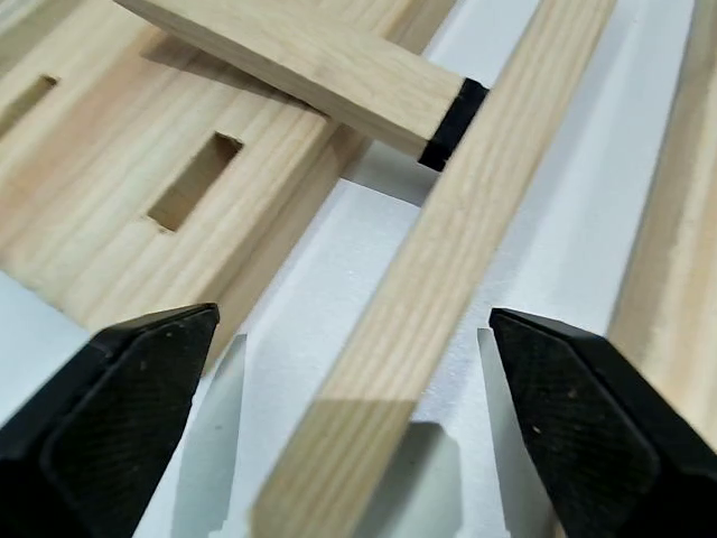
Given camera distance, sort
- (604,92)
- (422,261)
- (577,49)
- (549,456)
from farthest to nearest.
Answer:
(604,92) → (577,49) → (422,261) → (549,456)

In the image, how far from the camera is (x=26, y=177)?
0.406 feet

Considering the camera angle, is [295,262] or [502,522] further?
[295,262]

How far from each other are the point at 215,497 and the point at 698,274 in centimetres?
15.1

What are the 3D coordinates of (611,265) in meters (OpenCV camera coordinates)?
(0.089, -0.009, 0.119)

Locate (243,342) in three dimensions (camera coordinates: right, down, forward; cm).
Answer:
(-4.0, 1.9, 12.0)

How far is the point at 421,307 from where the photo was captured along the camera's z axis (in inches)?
3.49

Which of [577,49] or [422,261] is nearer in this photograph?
[422,261]

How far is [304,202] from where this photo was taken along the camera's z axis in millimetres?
126

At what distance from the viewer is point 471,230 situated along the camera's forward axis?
0.309 ft

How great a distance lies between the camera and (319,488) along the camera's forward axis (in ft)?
0.247

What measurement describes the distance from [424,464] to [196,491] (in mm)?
69

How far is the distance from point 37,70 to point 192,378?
169 mm

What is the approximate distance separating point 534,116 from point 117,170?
141mm

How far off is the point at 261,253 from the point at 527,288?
0.093m

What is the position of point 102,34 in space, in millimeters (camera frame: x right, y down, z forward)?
(-114, -114, 150)

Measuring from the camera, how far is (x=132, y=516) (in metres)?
0.065

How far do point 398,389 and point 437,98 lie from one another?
0.289 feet

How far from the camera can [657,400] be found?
0.185ft

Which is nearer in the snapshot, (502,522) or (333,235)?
(502,522)

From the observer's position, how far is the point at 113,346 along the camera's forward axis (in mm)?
64

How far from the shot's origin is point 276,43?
114 mm

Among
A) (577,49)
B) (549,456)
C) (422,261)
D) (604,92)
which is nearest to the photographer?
(549,456)
